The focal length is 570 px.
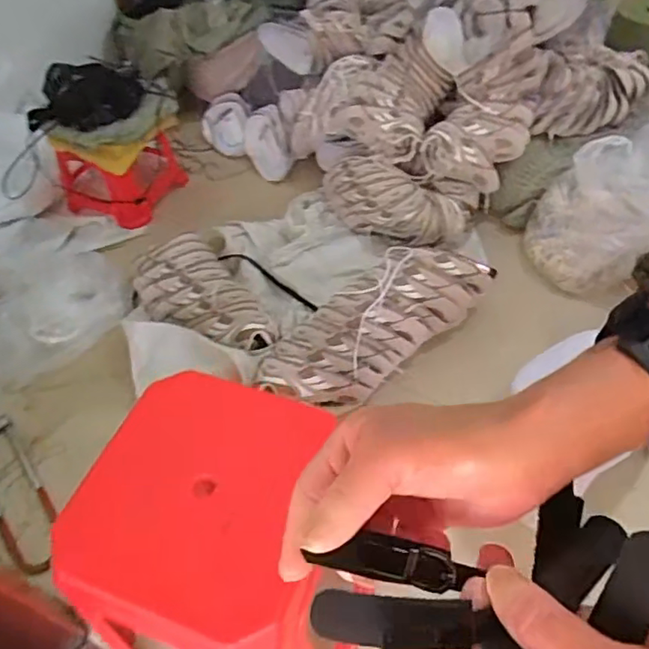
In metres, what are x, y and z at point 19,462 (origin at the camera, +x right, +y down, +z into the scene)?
(-0.661, 0.300, 1.231)

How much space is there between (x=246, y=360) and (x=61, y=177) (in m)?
0.883

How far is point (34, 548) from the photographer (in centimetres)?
111.5

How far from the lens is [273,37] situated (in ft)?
6.236

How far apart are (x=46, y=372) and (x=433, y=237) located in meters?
1.060

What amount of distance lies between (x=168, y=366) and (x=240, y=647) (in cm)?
82.9

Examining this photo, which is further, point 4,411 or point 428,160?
point 428,160

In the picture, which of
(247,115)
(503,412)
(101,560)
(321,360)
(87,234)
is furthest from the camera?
(247,115)

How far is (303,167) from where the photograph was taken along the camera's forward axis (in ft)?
6.176

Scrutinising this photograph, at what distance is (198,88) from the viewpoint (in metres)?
2.095

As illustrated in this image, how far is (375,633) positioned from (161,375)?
1179 mm

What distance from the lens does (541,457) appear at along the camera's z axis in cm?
22.9

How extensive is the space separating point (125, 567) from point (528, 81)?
151.3 cm

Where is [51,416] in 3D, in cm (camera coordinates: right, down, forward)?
(-63.2, 21.2, 131.3)

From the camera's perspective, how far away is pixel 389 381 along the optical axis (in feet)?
4.357

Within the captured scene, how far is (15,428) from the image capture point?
1.293m

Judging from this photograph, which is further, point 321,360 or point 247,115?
point 247,115

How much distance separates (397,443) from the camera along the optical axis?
0.768ft

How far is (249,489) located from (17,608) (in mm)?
647

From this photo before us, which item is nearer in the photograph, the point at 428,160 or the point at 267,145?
the point at 428,160

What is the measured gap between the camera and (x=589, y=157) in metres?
1.473

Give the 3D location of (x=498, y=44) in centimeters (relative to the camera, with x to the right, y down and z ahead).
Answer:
(46.4, -74.5, 151.1)

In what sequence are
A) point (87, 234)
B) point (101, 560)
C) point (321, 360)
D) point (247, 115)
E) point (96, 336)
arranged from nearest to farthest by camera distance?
point (101, 560), point (321, 360), point (96, 336), point (87, 234), point (247, 115)
